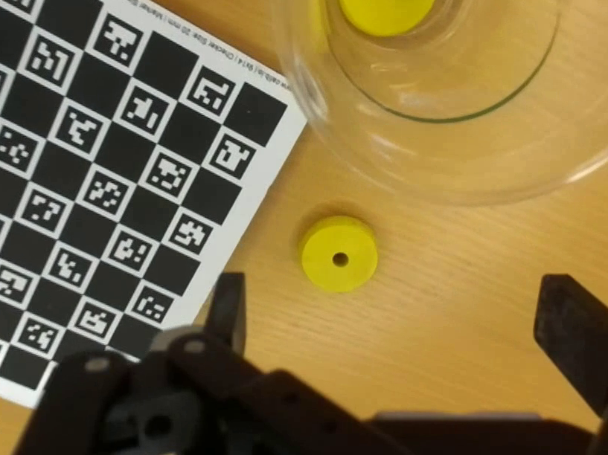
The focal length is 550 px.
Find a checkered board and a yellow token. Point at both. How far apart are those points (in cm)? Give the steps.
Checkered board: pixel (54, 138), depth ≈ 22.3 cm
Yellow token: pixel (338, 246), depth ≈ 24.7 cm
Gap in the image plane ≈ 12.7 cm
Depth gap = 24.7 - 22.3 = 2.4 cm
Straight-line distance = √(gap in the image plane² + depth gap²) = √(12.7² + 2.4²) = 12.9 cm
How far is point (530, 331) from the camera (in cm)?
27.7
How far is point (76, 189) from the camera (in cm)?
23.1
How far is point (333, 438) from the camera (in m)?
0.082
